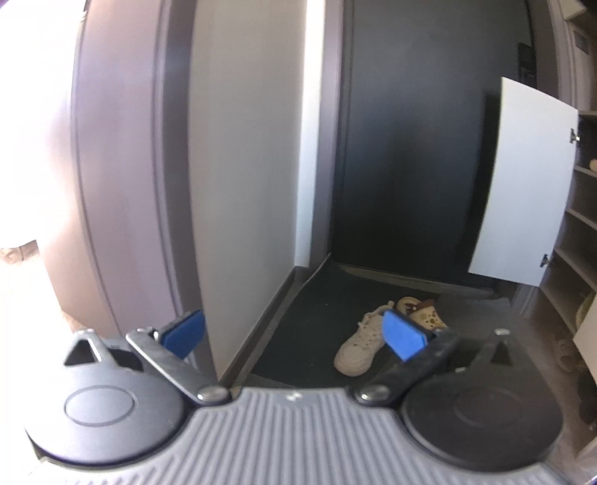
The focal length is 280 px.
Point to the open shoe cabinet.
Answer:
[575, 243]

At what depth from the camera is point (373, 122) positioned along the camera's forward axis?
3.415ft

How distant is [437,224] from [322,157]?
0.594 m

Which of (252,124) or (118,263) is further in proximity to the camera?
(252,124)

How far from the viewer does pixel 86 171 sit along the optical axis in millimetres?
357

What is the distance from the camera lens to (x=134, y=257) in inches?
15.97

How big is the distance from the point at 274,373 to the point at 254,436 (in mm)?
762

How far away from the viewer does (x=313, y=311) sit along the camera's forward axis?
992 millimetres

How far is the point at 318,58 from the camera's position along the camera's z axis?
810 mm

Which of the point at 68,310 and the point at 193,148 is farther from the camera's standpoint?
the point at 68,310

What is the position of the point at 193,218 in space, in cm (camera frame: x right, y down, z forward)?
(-17.5, -4.7, 43.5)

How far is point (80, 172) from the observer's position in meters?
0.362

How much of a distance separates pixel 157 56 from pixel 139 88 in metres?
0.050

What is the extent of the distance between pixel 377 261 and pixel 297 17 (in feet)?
3.544

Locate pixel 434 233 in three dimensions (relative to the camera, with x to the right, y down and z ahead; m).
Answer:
(0.609, -0.062, 1.137)

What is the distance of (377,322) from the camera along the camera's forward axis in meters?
0.791

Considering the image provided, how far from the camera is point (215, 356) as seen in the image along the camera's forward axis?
0.582 m

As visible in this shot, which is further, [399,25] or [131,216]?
[399,25]
